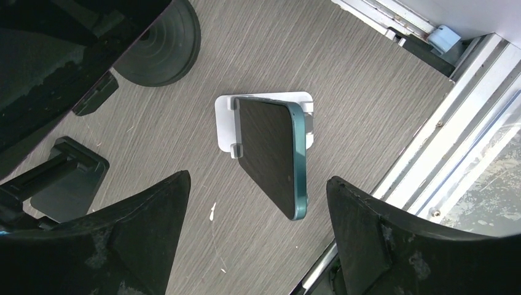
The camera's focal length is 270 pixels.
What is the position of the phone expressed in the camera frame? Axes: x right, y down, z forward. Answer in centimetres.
(0.6, -1.8, 17.4)
